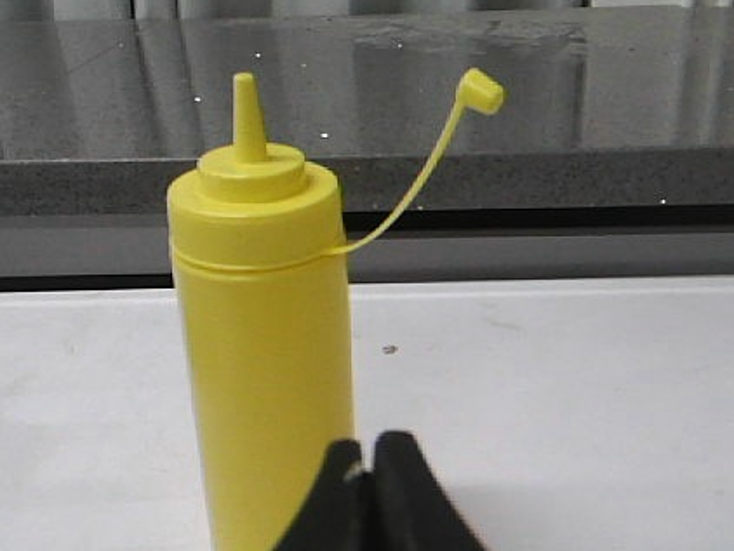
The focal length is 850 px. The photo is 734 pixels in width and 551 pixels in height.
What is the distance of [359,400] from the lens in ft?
1.546

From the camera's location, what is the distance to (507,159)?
55.7cm

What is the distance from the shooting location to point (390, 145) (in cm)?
58.5

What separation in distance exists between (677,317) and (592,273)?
76mm

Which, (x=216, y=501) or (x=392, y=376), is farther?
(x=392, y=376)

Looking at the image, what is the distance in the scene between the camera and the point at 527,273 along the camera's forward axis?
604 mm

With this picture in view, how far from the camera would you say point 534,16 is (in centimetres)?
107.2

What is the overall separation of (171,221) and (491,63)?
59.9cm

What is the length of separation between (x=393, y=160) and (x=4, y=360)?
0.893 ft

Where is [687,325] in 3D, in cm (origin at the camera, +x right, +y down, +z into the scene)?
(19.9, 3.1, 53.3)

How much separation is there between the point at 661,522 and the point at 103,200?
1.304 ft

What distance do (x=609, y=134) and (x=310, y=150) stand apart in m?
0.206

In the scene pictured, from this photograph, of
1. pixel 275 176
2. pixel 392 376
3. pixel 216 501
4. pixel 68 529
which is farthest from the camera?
pixel 392 376

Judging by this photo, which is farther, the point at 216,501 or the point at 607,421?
the point at 607,421

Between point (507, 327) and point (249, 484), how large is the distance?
256 mm

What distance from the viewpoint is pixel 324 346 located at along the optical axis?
30.7cm

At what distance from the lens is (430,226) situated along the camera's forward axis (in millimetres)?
603

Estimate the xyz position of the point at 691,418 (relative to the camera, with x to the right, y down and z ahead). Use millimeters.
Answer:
(168, 74, 445)

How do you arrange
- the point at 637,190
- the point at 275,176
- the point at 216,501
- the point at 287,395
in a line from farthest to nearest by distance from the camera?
1. the point at 637,190
2. the point at 216,501
3. the point at 287,395
4. the point at 275,176

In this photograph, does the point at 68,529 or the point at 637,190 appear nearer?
the point at 68,529

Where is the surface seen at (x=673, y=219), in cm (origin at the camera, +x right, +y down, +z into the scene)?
(21.3, -3.9, 59.5)

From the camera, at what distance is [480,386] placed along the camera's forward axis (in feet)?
1.572

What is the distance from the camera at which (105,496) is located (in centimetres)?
40.6
